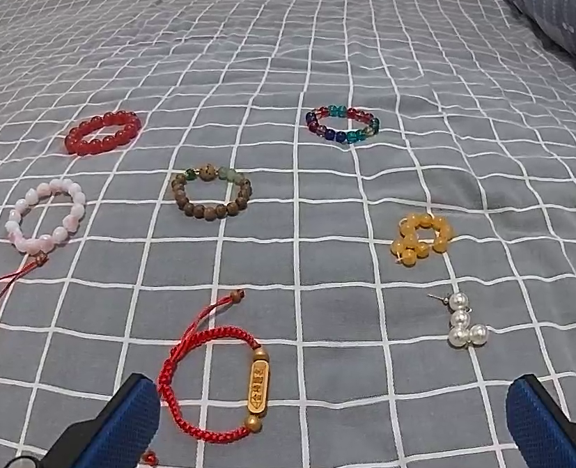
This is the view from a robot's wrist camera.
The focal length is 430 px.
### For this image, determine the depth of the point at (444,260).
265mm.

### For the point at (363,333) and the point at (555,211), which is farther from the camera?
The point at (555,211).

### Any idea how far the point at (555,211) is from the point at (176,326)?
288mm.

